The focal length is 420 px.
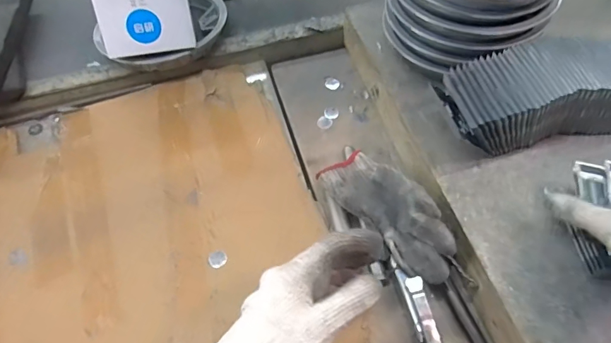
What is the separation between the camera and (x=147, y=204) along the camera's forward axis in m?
0.581

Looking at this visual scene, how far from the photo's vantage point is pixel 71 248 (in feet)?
1.809

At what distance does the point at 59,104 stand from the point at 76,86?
0.132 feet

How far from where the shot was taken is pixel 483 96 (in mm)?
476

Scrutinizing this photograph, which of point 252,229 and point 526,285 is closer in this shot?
point 526,285

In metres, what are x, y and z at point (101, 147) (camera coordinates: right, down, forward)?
(-0.302, -0.035, 0.629)

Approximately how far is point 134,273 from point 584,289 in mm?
509

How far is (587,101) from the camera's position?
0.477 metres

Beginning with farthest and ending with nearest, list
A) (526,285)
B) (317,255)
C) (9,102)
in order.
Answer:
(9,102), (526,285), (317,255)

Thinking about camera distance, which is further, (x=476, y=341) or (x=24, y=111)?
(x=24, y=111)

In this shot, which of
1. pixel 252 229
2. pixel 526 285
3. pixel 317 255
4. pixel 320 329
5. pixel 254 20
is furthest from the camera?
pixel 254 20

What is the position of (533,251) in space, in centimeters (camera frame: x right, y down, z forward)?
(24.4, 8.6, 45.6)

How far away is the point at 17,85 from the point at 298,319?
23.10 inches

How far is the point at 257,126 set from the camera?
0.646 metres

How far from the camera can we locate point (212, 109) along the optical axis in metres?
0.666

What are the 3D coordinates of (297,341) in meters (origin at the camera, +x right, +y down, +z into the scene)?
(-0.006, 0.127, 0.318)

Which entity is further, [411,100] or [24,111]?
[24,111]

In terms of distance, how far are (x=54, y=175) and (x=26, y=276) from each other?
5.79 inches

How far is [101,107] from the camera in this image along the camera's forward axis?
0.674m

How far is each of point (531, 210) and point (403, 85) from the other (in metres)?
0.229

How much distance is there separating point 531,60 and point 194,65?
0.480 m

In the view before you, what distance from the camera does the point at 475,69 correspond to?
497 millimetres

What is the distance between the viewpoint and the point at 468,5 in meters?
0.484
